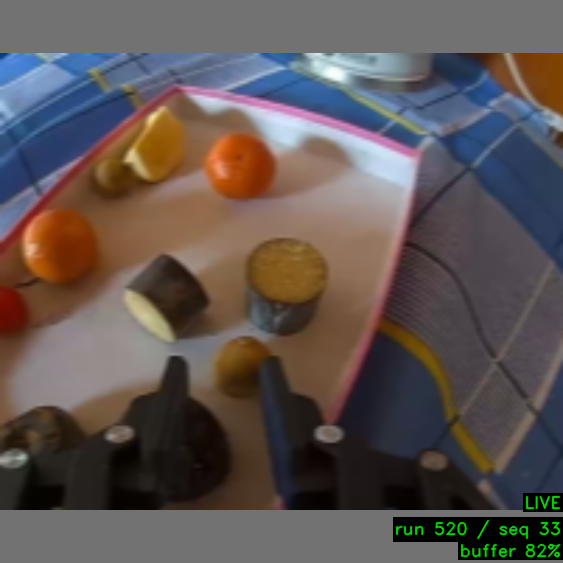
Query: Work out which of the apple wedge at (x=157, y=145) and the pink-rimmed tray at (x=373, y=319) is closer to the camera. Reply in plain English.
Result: Depth-wise, of the apple wedge at (x=157, y=145) and the pink-rimmed tray at (x=373, y=319), the nearer is the pink-rimmed tray.
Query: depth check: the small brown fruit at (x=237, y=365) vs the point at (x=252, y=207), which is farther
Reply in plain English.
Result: From the camera's viewpoint, the farther of the small brown fruit at (x=237, y=365) and the point at (x=252, y=207) is the point at (x=252, y=207).
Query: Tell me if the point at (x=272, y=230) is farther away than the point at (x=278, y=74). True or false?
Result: false
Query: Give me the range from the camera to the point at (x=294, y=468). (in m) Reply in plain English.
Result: The estimated depth of the point at (x=294, y=468) from the camera is 0.072 meters.
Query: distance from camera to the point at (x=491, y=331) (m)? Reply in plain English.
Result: Looking through the camera, the point at (x=491, y=331) is about 0.174 meters away.
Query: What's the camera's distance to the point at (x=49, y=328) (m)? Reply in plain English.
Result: The range from the camera to the point at (x=49, y=328) is 0.154 meters.
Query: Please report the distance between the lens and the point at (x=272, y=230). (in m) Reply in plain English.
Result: The point at (x=272, y=230) sits 0.193 meters from the camera.
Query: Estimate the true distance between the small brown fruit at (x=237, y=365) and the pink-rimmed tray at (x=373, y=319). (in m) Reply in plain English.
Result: Taking depth into account, the small brown fruit at (x=237, y=365) and the pink-rimmed tray at (x=373, y=319) are 0.057 meters apart.
